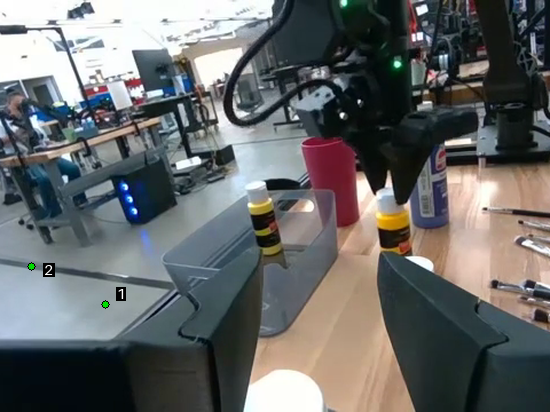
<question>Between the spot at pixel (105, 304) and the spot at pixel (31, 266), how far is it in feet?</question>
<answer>4 ft</answer>
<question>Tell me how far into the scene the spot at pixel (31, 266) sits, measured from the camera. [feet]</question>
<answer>10 ft</answer>
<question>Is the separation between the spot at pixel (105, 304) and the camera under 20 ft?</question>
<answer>yes</answer>
